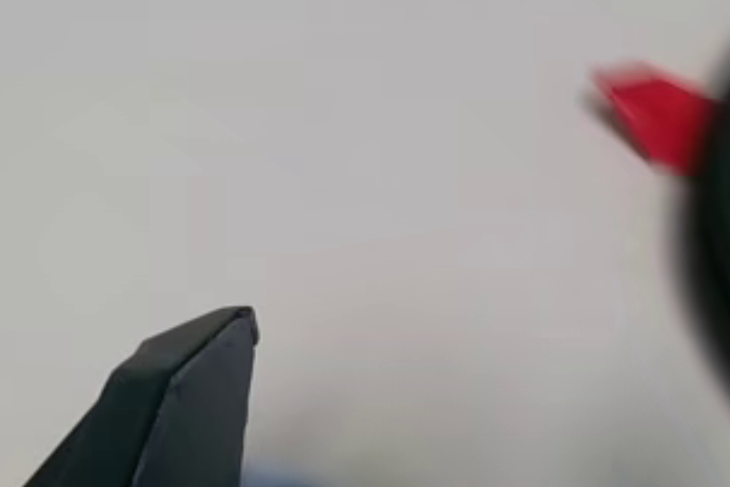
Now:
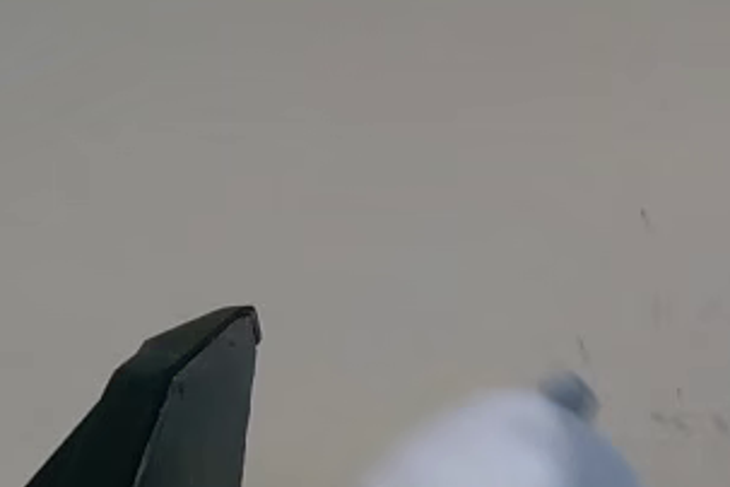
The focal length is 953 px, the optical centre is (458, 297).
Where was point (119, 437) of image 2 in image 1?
on the gripper
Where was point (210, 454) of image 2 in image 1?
on the gripper
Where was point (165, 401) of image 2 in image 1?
on the gripper
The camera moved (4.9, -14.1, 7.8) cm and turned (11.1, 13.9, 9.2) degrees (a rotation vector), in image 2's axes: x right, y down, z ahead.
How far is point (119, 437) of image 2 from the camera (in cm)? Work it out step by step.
Match in image 1: it moves with the camera, so can't triangulate
Estimated depth ~ 9.2 cm
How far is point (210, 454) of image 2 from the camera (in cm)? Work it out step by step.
Match in image 1: it moves with the camera, so can't triangulate
Estimated depth ~ 10.8 cm
